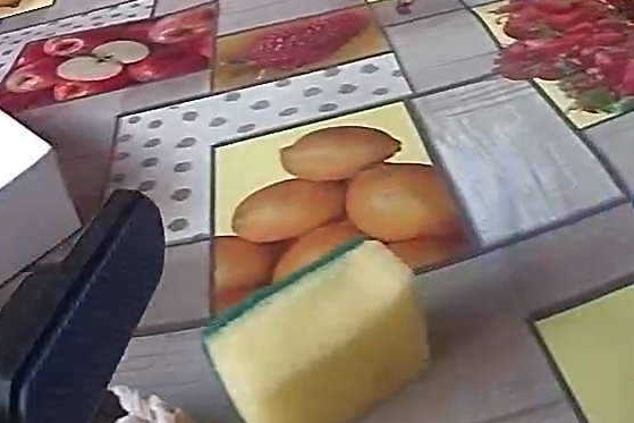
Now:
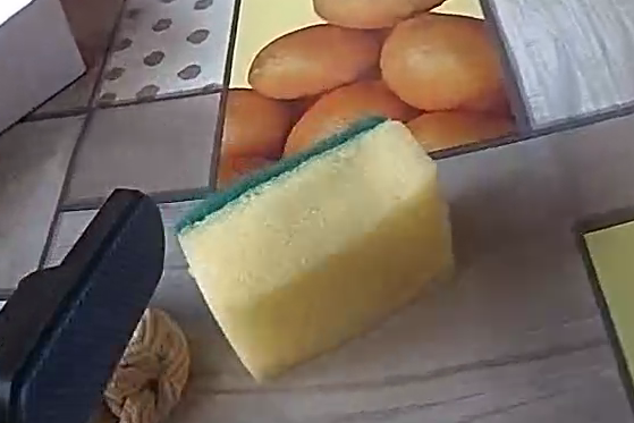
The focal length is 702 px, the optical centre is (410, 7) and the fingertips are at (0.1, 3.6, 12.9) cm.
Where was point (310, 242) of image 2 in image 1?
[316, 336]
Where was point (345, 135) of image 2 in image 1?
[331, 256]
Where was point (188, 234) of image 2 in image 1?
[215, 340]
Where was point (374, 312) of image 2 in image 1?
[369, 397]
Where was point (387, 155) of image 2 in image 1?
[371, 266]
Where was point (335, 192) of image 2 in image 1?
[332, 296]
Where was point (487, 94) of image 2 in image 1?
[441, 224]
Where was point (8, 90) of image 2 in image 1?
[13, 242]
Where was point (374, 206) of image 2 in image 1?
[366, 305]
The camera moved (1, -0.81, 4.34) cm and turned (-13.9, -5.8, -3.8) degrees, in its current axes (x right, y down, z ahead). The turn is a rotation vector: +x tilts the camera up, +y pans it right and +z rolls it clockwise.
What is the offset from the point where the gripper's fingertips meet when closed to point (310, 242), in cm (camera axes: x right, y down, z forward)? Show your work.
Same point in image 1: (316, 336)
Lens distortion: too large to triangulate
Estimated depth ~ 13.9 cm
Right of the camera ~ -2.1 cm
Down from the camera ~ 4.9 cm
Offset = (right, down, depth) - fingertips = (-2.1, 4.9, 13.9) - (0.1, 3.6, 12.9) = (-2.2, 1.3, 1.0) cm
Between the fingers? maybe
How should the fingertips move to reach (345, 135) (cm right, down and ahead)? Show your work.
Same point in image 1: (331, 256)
Lens distortion: too large to triangulate
Estimated depth ~ 16.1 cm
Right of the camera = (x - centre x) * depth / focal length = (345 - 410) * 16.1 / 702 = -1.5 cm
Down from the camera = (y - centre y) * depth / focal length = (135 - 7) * 16.1 / 702 = 2.9 cm
Offset = (right, down, depth) - fingertips = (-1.5, 2.9, 16.1) - (0.1, 3.6, 12.9) = (-1.6, -0.7, 3.2) cm
Between the fingers? no
